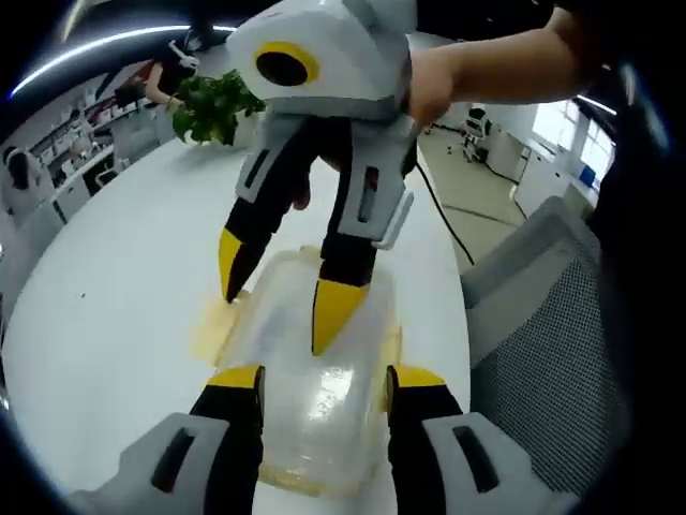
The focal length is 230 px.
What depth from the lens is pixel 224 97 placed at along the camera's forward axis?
15.88 inches

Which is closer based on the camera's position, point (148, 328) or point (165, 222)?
point (148, 328)

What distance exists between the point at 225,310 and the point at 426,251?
27.0 cm

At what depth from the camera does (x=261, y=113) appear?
50.3 centimetres

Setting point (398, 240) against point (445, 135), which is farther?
point (445, 135)

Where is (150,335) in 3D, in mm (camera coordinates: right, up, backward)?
(-226, -90, -192)

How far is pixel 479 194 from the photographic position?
7.098 ft

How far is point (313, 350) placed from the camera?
0.404 ft

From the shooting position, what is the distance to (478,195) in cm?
215.0

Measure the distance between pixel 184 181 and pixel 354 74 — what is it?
0.56 metres

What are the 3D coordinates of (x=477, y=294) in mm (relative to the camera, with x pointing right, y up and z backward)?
(186, -45, -262)

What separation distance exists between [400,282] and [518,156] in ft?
12.26

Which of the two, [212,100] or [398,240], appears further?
[212,100]

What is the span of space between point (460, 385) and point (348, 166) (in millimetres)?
218

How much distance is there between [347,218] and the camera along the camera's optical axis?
105 millimetres

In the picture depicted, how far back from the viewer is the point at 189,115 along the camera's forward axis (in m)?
0.40

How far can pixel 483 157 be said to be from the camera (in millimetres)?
2828
